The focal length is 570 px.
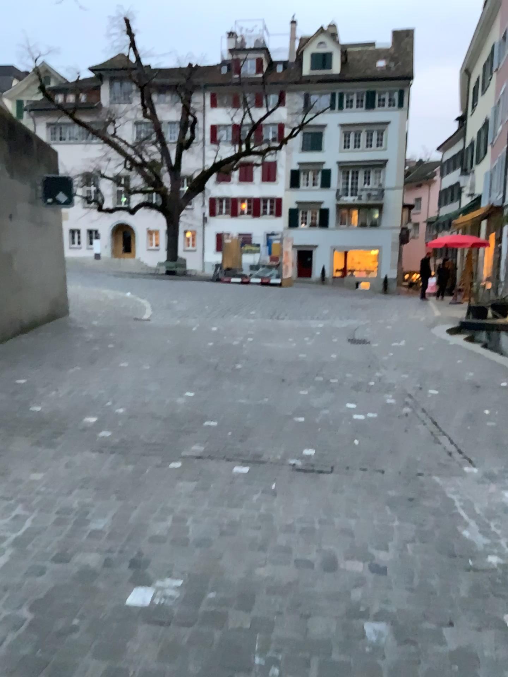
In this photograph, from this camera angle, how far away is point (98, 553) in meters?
2.45

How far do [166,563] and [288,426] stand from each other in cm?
226

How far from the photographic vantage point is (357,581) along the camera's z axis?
92.7 inches

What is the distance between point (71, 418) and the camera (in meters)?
4.44

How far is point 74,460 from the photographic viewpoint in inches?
140

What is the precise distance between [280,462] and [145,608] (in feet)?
5.66

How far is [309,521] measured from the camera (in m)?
2.88

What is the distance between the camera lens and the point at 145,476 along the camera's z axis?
11.0 ft

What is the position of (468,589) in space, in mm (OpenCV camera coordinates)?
(893, 1073, 2346)

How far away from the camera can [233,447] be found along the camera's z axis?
157 inches

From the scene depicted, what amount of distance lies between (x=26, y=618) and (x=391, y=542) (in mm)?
1629

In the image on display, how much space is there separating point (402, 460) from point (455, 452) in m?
0.49

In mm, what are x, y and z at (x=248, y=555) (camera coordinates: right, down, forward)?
(-19, 993, 2504)

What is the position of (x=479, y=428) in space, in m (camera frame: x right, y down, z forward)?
(1.87, 0.81, 4.69)

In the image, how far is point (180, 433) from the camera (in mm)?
4219

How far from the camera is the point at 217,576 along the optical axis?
232 cm

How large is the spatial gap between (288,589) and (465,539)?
1.04 metres
